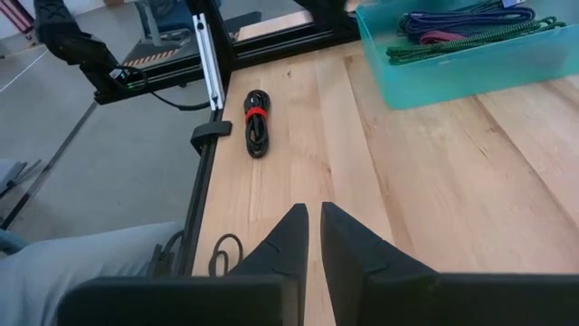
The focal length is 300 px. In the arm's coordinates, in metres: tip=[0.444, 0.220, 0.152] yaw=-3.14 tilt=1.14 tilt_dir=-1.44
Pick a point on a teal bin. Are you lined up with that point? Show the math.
Teal bin: pixel (529, 59)
Going straight down, the gripper lands: below the image
Offset right in the image ≈ 0.224 m
Offset up in the image ≈ 0.238 m
Image right, in the arm's axes = (cos(yaw), sin(yaw)) = (cos(-3.14), sin(-3.14)) = (-1.000, -0.002)
Image up, in the arm's axes = (-sin(yaw), cos(yaw)) = (0.002, -1.000)
Move = offset right * image right + offset up * image up = 0.224 * (-1.000, -0.002) + 0.238 * (0.002, -1.000) = (-0.224, -0.238) m
New position = tip + move = (0.444, 0.220) + (-0.224, -0.238) = (0.220, -0.018) m
Distance to move = sqrt((-0.224)^2 + (-0.238)^2) = 0.327 m
Lined up (within 0.02 m)? 0.327 >= 0.02, so no
